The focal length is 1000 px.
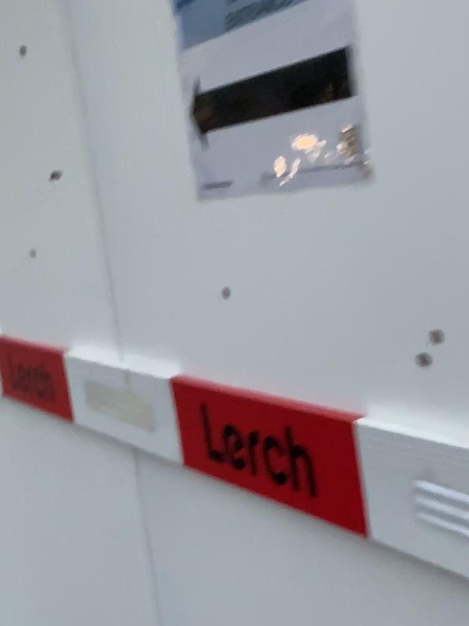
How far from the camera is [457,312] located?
3.23 feet

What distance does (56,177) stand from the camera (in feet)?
6.41

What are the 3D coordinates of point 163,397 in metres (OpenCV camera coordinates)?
(-0.12, 0.14, 1.67)

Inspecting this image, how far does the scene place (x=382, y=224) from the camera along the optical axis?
3.49ft

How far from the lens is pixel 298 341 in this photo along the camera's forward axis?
127 centimetres

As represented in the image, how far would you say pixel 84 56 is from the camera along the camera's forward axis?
5.69ft

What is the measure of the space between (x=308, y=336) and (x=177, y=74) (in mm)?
439

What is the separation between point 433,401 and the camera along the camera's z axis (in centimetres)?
105

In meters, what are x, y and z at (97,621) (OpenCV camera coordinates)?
(-0.30, 0.68, 2.27)

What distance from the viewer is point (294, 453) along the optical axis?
4.31 ft

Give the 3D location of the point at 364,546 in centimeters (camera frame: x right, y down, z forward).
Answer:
(16, 28, 121)

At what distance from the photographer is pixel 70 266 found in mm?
1970

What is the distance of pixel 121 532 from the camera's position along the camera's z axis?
6.73 feet
